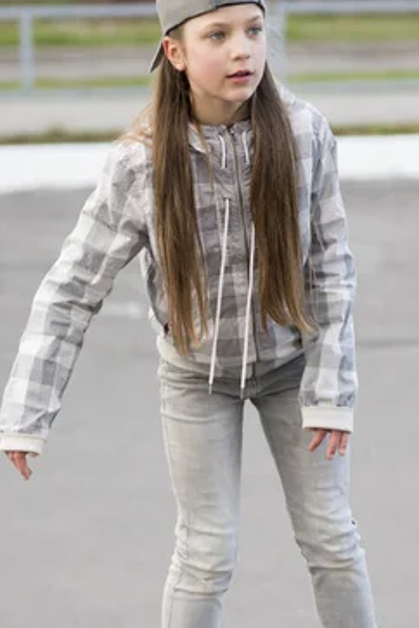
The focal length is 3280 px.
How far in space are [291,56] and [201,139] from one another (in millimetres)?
35784

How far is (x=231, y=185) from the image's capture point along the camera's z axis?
19.9ft

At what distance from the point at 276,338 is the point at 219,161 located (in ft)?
1.17

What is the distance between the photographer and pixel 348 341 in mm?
6150

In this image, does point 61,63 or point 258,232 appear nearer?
point 258,232

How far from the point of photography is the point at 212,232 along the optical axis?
6.09 meters

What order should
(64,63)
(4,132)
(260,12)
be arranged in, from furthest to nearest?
(64,63)
(4,132)
(260,12)

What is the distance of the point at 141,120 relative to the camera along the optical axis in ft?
20.2

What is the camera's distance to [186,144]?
5.99 meters

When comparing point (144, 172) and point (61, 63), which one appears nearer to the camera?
point (144, 172)

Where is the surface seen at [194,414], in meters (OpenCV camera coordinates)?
(-0.03, 0.19, 6.22)

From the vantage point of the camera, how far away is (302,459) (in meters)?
6.26

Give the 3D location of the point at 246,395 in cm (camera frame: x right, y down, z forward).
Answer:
(7, 16, 627)

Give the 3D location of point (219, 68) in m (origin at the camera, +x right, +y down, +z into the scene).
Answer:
(0.02, -0.44, 5.89)

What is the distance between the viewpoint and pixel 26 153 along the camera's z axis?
2632 cm

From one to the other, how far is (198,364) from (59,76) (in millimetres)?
31910

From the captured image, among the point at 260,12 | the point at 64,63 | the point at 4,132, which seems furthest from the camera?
the point at 64,63

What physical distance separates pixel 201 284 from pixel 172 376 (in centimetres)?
29

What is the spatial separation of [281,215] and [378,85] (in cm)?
2925

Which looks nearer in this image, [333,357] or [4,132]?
[333,357]

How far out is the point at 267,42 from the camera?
6.14 meters

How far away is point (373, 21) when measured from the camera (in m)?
48.9

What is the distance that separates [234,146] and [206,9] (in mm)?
282
